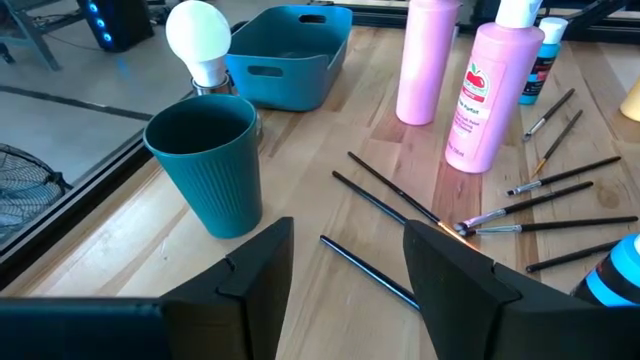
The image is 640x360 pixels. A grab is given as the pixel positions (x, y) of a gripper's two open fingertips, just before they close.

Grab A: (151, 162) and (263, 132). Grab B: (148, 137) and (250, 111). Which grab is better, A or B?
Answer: A

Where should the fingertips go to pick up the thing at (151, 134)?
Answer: [[152, 171], [265, 135]]

